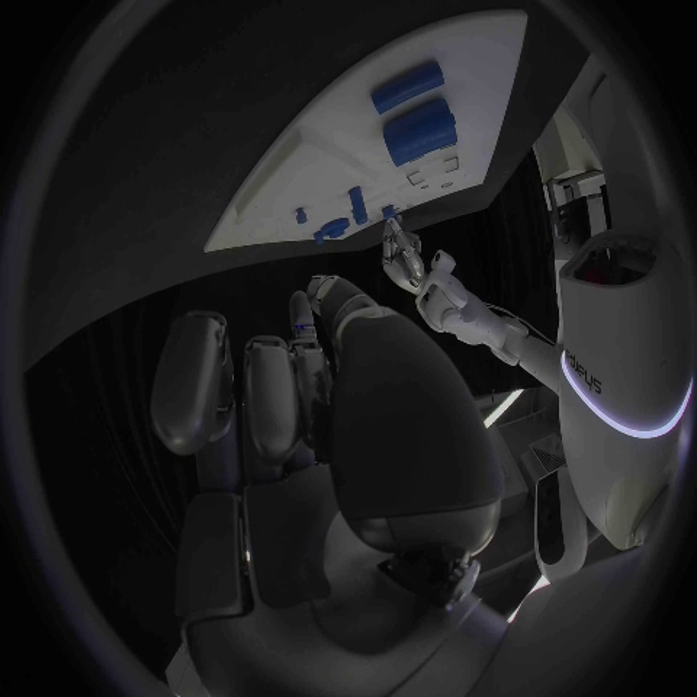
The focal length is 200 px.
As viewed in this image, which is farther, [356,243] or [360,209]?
[356,243]

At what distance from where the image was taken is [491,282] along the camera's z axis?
111.0cm

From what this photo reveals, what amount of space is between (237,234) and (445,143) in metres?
0.25

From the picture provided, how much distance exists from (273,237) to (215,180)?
0.17 m

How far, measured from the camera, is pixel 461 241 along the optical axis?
1.10 m

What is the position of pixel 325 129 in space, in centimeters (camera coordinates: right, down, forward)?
(-1.2, -12.9, 11.1)

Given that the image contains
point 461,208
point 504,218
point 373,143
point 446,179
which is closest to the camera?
point 373,143

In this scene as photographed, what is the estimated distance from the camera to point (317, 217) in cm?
27.4

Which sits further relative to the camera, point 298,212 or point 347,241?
point 347,241

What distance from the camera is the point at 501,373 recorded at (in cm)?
132.8

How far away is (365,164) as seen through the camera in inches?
6.83

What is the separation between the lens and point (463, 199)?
40.7 centimetres

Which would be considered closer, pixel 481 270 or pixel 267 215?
pixel 267 215

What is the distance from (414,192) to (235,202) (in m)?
0.28

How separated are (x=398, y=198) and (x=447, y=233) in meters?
1.05

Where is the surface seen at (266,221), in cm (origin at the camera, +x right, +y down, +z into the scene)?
(-9.4, -12.4, 21.1)

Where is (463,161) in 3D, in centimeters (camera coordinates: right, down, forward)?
(17.0, -20.9, 19.6)

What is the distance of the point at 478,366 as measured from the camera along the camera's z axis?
4.727 ft

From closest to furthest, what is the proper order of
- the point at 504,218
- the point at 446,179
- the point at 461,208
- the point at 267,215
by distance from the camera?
the point at 267,215
the point at 446,179
the point at 461,208
the point at 504,218

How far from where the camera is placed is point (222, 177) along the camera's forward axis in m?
0.12

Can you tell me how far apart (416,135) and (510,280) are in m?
1.46

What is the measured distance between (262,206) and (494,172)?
0.40 meters

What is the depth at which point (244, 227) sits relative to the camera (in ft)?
0.70
